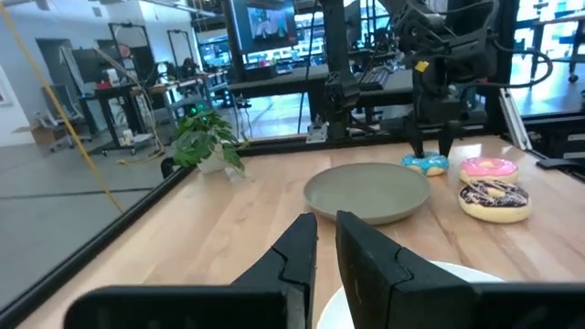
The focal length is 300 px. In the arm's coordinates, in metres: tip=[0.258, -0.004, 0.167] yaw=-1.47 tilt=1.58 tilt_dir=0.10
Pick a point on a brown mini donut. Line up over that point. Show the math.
Brown mini donut: pixel (494, 201)
Where the gripper would land: below the picture
Gap right in the picture ≈ 0.234 m
Gap up in the picture ≈ 0.249 m
Picture right, in the arm's axes = (cos(yaw), sin(yaw)) = (cos(-1.47), sin(-1.47)) = (0.101, -0.995)
Picture up, in the arm's axes = (-sin(yaw), cos(yaw)) = (0.995, 0.101)
Move = gap right × picture right + gap up × picture up = 0.234 × (0.101, -0.995) + 0.249 × (0.995, 0.101) = (0.271, -0.208) m
New position = tip + move = (0.258, -0.004) + (0.271, -0.208) = (0.529, -0.212) m
Distance to move = √(0.271² + (-0.208)²) = 0.342 m
Lined up already (within 0.02 m)? 0.342 ≥ 0.02, so no
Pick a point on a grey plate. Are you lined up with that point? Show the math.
Grey plate: pixel (380, 191)
Where the gripper would land: below the picture
Gap right in the picture ≈ 0.113 m
Gap up in the picture ≈ 0.352 m
Picture right, in the arm's axes = (cos(yaw), sin(yaw)) = (cos(-1.47), sin(-1.47)) = (0.101, -0.995)
Picture up, in the arm's axes = (-sin(yaw), cos(yaw)) = (0.995, 0.101)
Move = gap right × picture right + gap up × picture up = 0.113 × (0.101, -0.995) + 0.352 × (0.995, 0.101) = (0.362, -0.077) m
New position = tip + move = (0.258, -0.004) + (0.362, -0.077) = (0.620, -0.081) m
Distance to move = √(0.362² + (-0.077)²) = 0.370 m
Lined up (within 0.02 m)? 0.370 ≥ 0.02, so no
